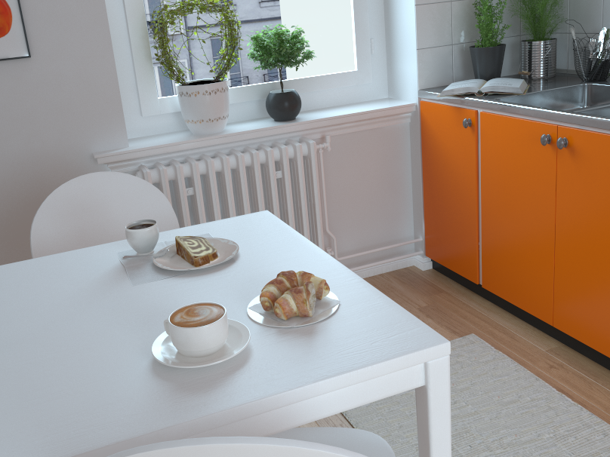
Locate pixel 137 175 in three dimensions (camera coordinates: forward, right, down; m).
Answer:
(2.59, -0.66, -0.21)

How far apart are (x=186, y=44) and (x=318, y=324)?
6.39 ft

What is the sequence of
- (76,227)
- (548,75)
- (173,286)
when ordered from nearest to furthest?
(173,286) < (76,227) < (548,75)

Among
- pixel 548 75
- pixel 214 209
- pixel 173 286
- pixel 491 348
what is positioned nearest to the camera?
pixel 173 286

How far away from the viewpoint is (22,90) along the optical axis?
2417 mm

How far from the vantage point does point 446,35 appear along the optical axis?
2954 mm

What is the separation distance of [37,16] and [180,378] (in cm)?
185

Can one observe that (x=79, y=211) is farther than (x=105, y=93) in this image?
No

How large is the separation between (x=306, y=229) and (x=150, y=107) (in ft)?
2.75

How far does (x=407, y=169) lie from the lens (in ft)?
10.4

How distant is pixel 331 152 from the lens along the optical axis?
299 cm

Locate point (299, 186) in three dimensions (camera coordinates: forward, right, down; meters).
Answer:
(2.83, -0.02, -0.18)

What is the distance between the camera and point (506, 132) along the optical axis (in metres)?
2.49

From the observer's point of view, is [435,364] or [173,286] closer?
[435,364]

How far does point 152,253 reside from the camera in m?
1.54

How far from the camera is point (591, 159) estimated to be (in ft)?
7.02

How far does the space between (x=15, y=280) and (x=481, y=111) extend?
1.85m

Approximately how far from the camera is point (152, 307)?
49.7 inches

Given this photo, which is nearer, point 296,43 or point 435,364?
point 435,364

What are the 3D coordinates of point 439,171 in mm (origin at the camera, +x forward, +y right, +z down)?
(2954, 592, -251)

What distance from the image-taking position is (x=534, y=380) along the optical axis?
2286mm

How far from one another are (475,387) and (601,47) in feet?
4.98

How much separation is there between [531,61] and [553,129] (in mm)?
799
